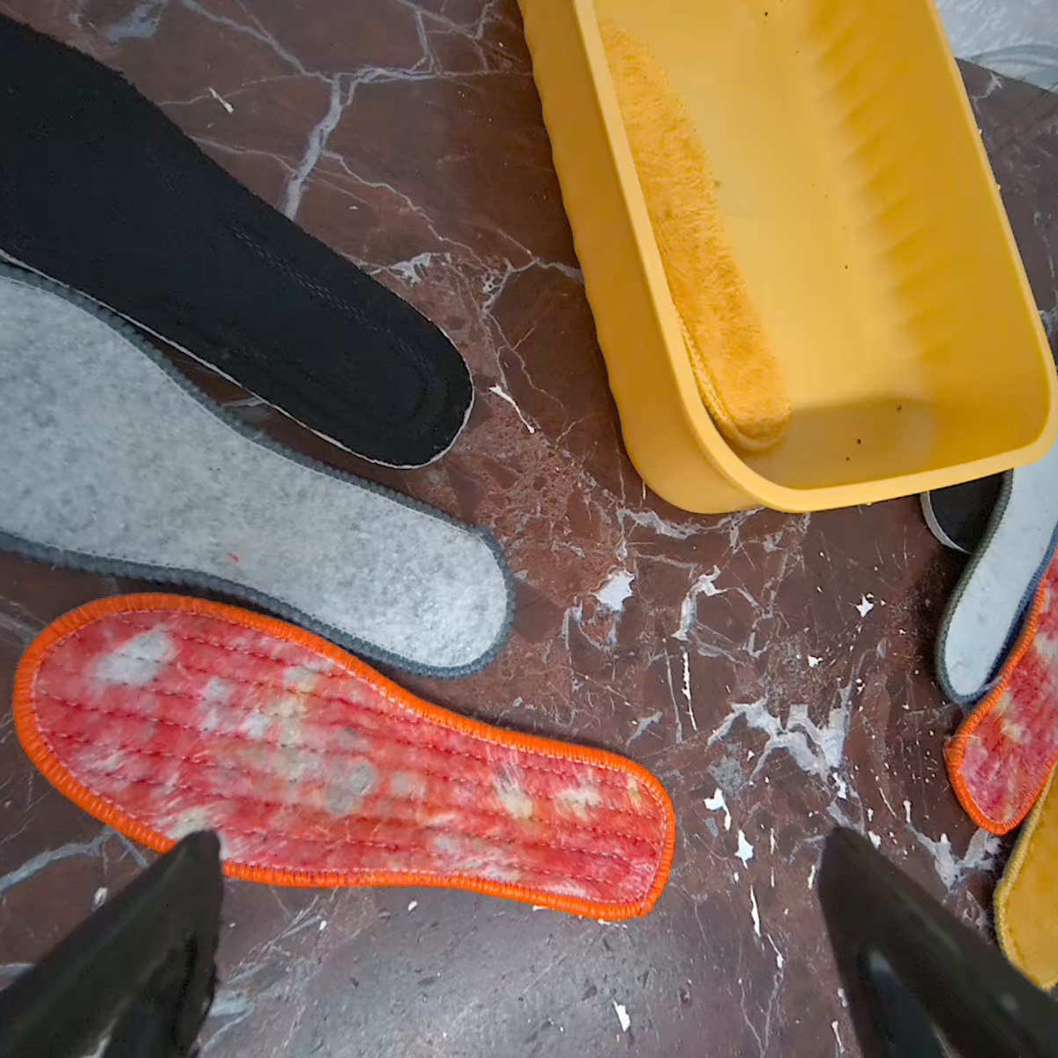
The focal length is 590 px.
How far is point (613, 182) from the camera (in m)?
0.235
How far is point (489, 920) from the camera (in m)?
0.223
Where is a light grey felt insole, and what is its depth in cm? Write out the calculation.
Location: (13, 416)
Edge pixels: (73, 563), (160, 359)
Size in pixels = sqrt((160 - 73)^2 + (563 - 359)^2) = 222 px
Actual size: about 7.1 cm
Distance = focal length * actual size / size in pixels = 590 * 7.1 / 222 = 18.9 cm
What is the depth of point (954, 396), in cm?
34.5
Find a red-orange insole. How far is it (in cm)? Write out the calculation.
Location: (196, 718)
Edge pixels: (21, 664), (660, 892)
Size in pixels = sqrt((660 - 21)^2 + (892 - 664)^2) = 678 px
Actual size: about 23.8 cm
Distance = focal length * actual size / size in pixels = 590 * 23.8 / 678 = 20.7 cm
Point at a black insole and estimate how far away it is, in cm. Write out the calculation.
Location: (48, 156)
Edge pixels: (108, 307), (199, 149)
Size in pixels = sqrt((199 - 108)^2 + (307 - 149)^2) = 182 px
Actual size: about 7.0 cm
Distance = focal length * actual size / size in pixels = 590 * 7.0 / 182 = 22.7 cm
